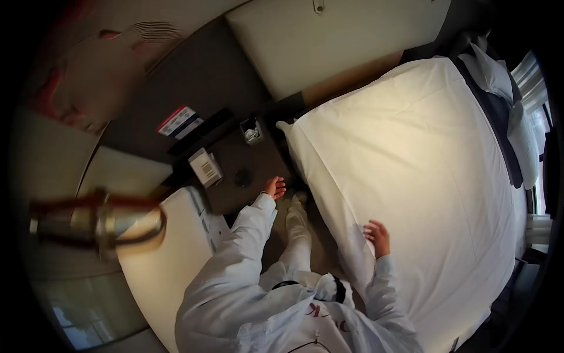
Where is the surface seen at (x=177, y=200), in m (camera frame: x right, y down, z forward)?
(-0.574, 0.146, 0.850)

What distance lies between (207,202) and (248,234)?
0.700 meters

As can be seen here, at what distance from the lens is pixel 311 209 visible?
133.3 centimetres

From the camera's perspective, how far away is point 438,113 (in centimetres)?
62.7

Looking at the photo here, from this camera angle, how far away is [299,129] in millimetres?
767

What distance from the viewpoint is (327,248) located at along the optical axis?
119.3cm

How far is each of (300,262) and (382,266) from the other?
13.52 inches

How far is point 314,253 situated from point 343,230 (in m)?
0.694

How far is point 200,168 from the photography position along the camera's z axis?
0.923 m

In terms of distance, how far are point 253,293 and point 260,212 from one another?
28.2 cm

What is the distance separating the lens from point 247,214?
0.479 metres

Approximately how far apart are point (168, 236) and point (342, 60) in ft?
4.099

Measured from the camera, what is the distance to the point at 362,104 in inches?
29.23

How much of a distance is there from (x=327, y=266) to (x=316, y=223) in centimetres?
34.4

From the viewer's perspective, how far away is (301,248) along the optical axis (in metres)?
0.747

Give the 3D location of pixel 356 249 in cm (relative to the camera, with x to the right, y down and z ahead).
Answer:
(32.2, 33.3, 69.0)

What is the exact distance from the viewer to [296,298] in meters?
0.252

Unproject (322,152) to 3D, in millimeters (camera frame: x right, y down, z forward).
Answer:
(164, -87, 745)
